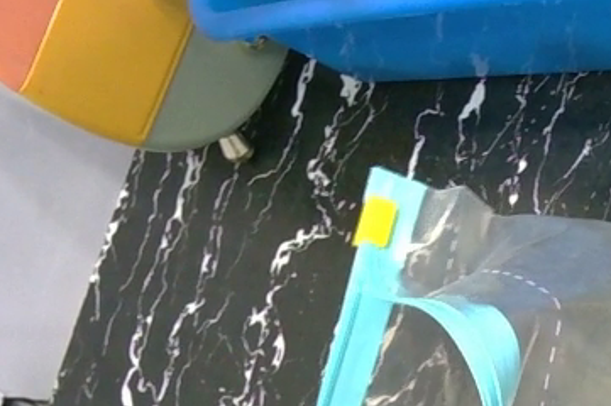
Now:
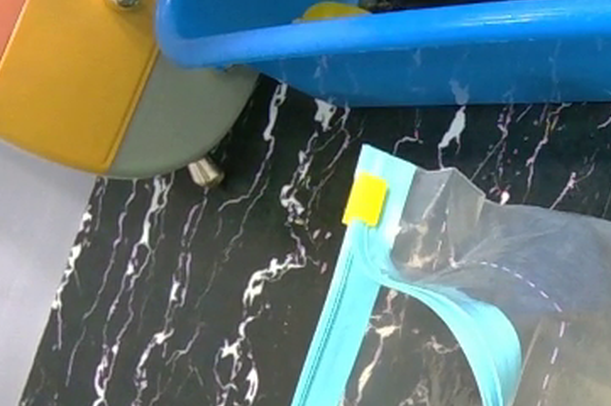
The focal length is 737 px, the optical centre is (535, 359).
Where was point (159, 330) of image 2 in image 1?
[191, 301]
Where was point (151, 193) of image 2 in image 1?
[184, 170]
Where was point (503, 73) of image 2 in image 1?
[522, 44]
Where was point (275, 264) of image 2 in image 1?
[301, 235]
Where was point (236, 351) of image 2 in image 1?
[263, 318]
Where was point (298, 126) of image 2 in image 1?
[325, 101]
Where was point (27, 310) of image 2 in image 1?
[67, 284]
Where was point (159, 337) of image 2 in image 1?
[191, 307]
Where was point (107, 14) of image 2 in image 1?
out of view
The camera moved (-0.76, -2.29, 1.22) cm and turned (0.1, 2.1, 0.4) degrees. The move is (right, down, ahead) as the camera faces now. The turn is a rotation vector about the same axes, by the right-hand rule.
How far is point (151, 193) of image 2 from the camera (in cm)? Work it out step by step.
In image 1: (184, 170)
Lens distortion: small
Without the rotation = (184, 170) rotated by (-0.1, -2.1, -0.4) degrees = (149, 170)
Parallax in y = 170 - 193 = -23 px
Pixels from centre = 170 - 359 = -189 px
Depth = (focal length × move down - pixels from centre × move ahead) / parallax = (737 × (-2.29) - (-189) × 1.22) / (-23) = (-1687.73 - (-230.58)) / (-23) = -1457.15 / (-23) = 63.4 cm
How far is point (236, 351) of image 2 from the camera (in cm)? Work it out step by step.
In image 1: (263, 318)
Lens distortion: small
Without the rotation = (263, 318) rotated by (-0.1, -2.1, -0.4) degrees = (232, 321)
Parallax in y = 321 - 351 = -30 px
Pixels from centre = 321 - 359 = -38 px
Depth = (focal length × move down - pixels from centre × move ahead) / parallax = (737 × (-2.29) - (-38) × 1.22) / (-30) = (-1687.73 - (-46.36)) / (-30) = -1641.37 / (-30) = 54.7 cm
